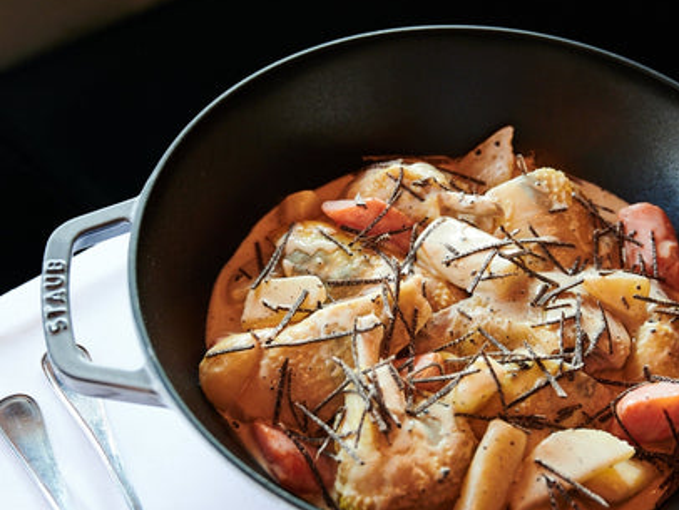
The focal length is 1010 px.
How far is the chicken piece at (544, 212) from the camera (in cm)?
59.0
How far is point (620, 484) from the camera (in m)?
0.493
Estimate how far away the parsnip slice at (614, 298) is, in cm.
55.5
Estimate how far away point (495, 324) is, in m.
0.538
